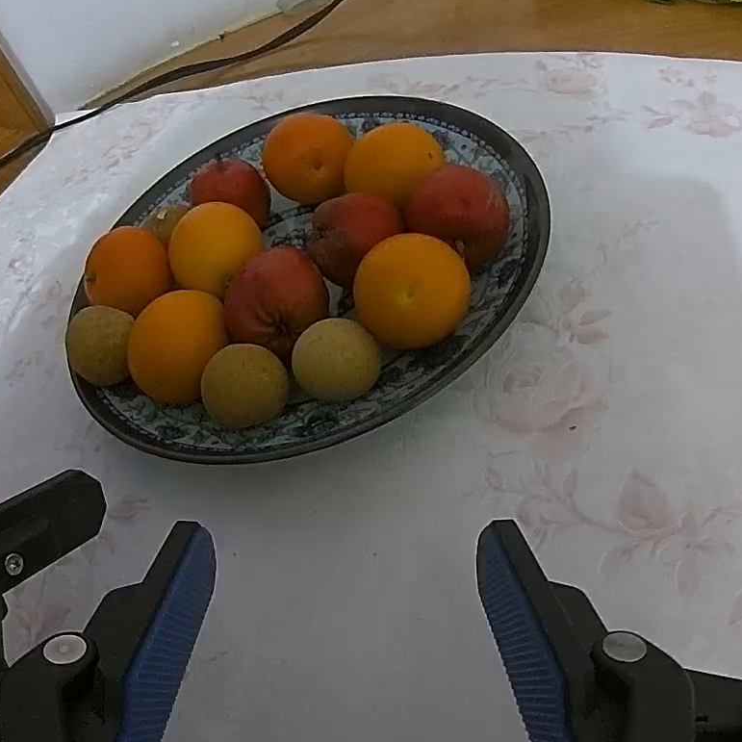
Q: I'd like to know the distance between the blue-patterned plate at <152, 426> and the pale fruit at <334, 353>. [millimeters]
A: Roughly 62 millimeters
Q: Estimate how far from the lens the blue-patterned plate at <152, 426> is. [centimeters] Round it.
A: Roughly 17 centimeters
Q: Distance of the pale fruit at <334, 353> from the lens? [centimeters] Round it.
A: Roughly 15 centimeters
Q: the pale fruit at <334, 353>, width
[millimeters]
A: Roughly 24 millimeters
